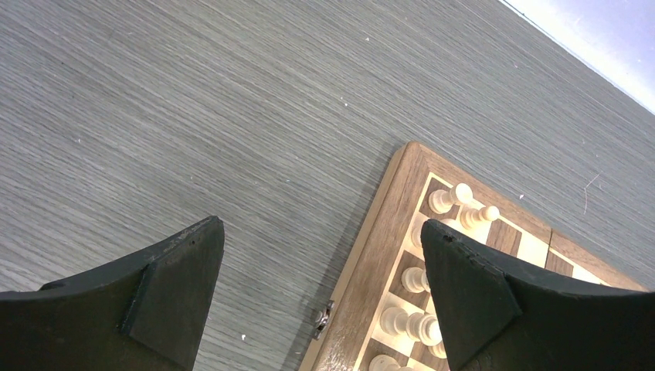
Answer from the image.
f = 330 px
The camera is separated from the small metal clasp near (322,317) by 206 mm.
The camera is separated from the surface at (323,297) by 227 mm.
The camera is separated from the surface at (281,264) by 224 mm.
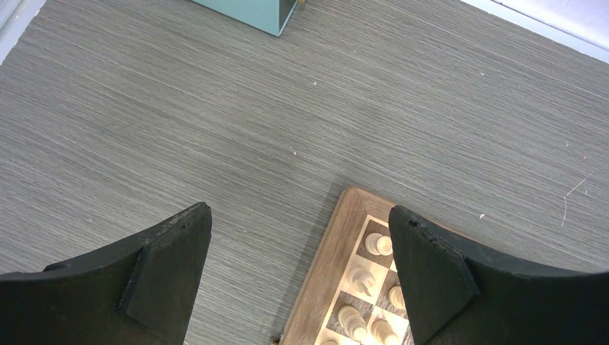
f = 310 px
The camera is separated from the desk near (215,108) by 289 mm.
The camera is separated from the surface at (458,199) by 290 mm.
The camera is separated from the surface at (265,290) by 265 mm.
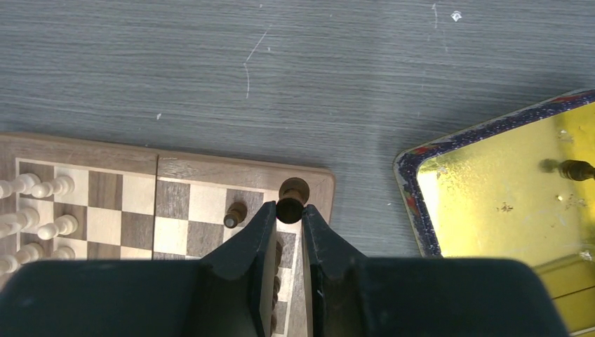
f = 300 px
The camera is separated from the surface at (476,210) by 261 mm.
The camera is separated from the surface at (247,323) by 60 mm.
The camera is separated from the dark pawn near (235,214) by 228 mm.
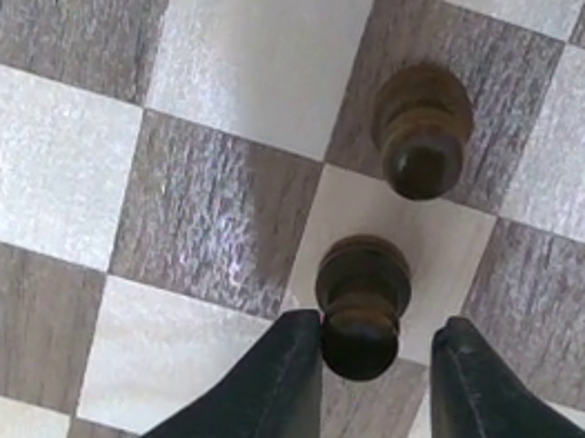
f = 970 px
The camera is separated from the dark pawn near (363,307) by 143 mm.
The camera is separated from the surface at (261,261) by 165 mm.
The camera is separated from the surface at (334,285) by 156 mm.
